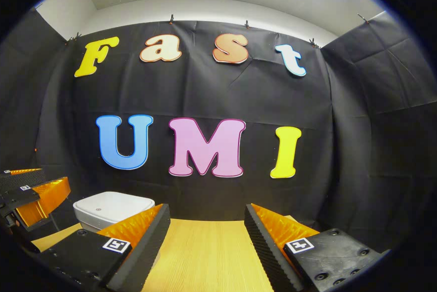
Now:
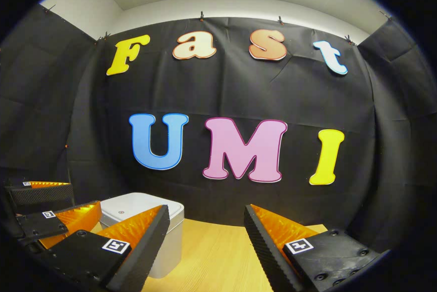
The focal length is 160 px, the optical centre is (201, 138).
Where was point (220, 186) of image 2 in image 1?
[186, 182]
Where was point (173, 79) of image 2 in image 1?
[139, 81]
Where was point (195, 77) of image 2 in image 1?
[160, 80]
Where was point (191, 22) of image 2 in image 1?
[160, 25]
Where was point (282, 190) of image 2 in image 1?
[244, 184]
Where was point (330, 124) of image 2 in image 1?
[287, 121]
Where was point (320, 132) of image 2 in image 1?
[277, 129]
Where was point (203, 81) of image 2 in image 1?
[167, 83]
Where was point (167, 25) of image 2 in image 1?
[137, 27]
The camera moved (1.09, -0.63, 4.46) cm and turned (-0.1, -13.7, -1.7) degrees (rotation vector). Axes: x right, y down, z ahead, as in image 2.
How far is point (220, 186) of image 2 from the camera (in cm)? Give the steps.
Match in image 1: (186, 182)
Lens distortion: too large to triangulate
Depth ~ 71.9 cm
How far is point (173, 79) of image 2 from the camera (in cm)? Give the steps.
Match in image 1: (139, 81)
Lens distortion: too large to triangulate
Depth ~ 76.8 cm
